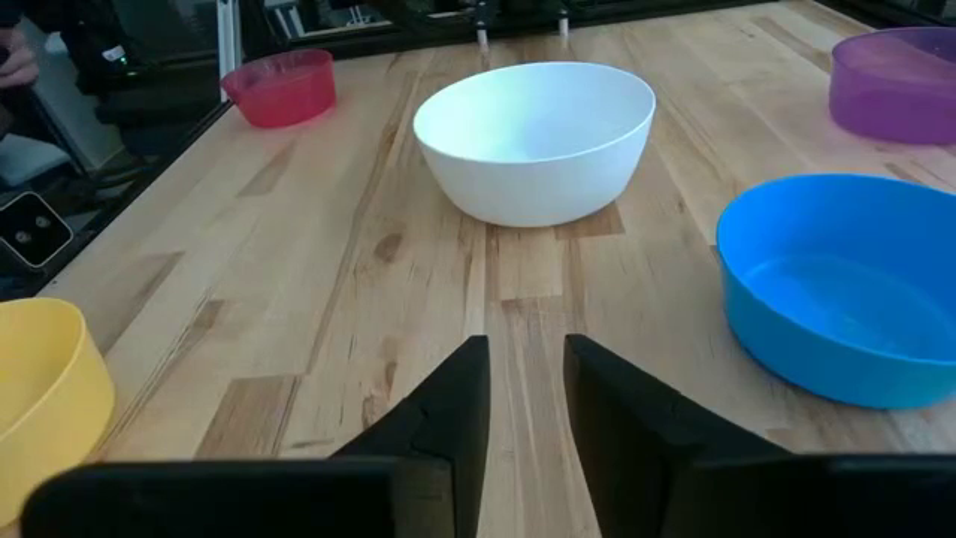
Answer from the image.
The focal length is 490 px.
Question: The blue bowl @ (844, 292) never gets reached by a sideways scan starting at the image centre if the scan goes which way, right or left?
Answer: Left.

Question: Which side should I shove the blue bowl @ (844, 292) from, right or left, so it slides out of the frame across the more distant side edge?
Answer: Right.

